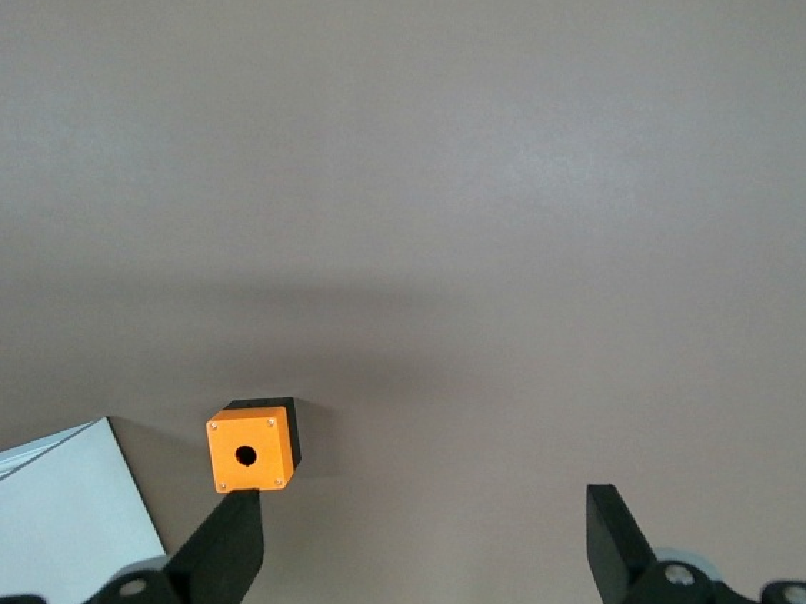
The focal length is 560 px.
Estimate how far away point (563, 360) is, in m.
0.610
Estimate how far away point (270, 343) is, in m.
0.604
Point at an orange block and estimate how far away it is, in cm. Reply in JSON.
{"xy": [249, 440], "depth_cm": 55.2}
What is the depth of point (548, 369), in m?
0.611
